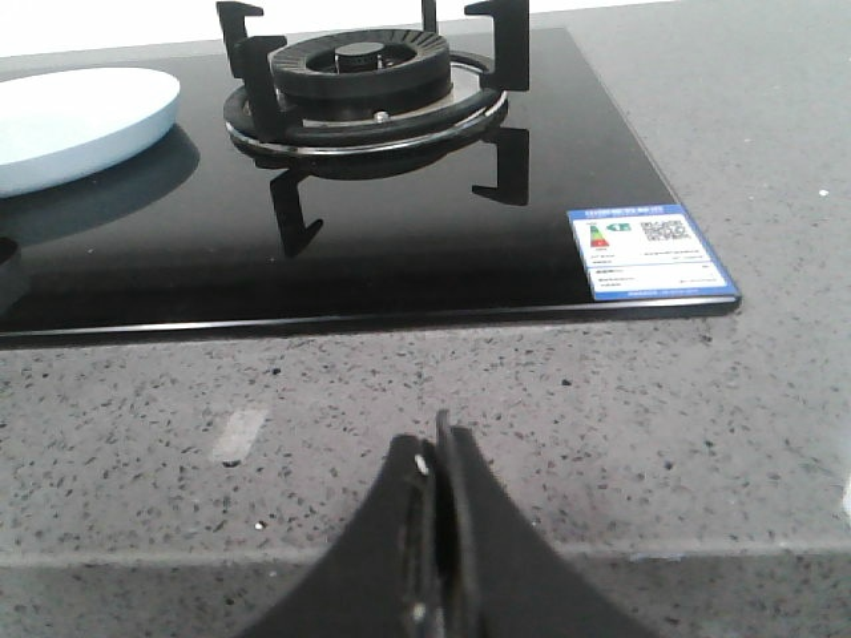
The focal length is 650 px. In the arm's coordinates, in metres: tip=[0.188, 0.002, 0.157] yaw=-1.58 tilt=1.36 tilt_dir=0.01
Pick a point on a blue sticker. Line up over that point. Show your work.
Blue sticker: pixel (648, 250)
Spot straight below the gripper: (460, 625)
Offset right in the image ≈ 0.077 m
Offset up in the image ≈ 0.135 m
Image right, in the arm's axes = (cos(yaw), sin(yaw)) = (cos(-1.58), sin(-1.58)) = (-0.009, -1.000)
Image up, in the arm's axes = (-sin(yaw), cos(yaw)) = (1.000, -0.009)
Move = offset right · image right + offset up · image up = 0.077 · (-0.009, -1.000) + 0.135 · (1.000, -0.009) = (0.134, -0.078) m
New position = tip + move = (0.188, 0.002) + (0.134, -0.078) = (0.322, -0.076) m
Distance to move = √(0.134² + (-0.078)²) = 0.155 m
Lined up already (within 0.02 m)? 0.155 ≥ 0.02, so no
